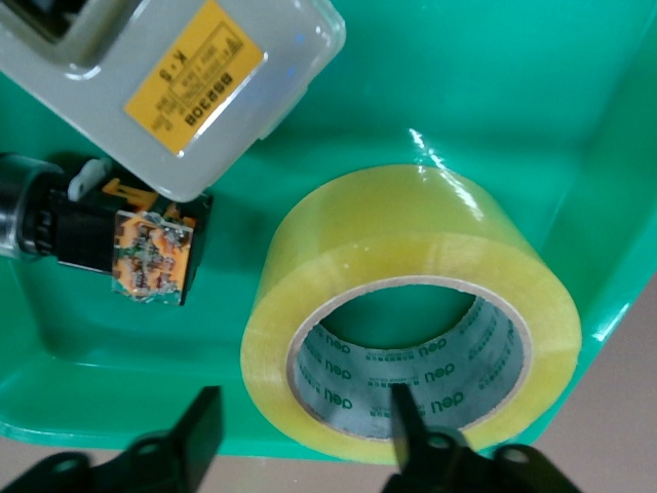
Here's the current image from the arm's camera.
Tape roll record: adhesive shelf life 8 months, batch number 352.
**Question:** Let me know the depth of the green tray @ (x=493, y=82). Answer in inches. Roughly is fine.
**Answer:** The green tray @ (x=493, y=82) sits about 5 inches away.

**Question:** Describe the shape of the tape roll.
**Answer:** A thick, hollow ring

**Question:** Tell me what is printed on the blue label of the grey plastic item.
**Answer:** The label is orange-yellow, not blue

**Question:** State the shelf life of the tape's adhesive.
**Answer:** 8 months

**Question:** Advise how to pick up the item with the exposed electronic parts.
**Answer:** Grip its black casing gently, avoiding the exposed parts

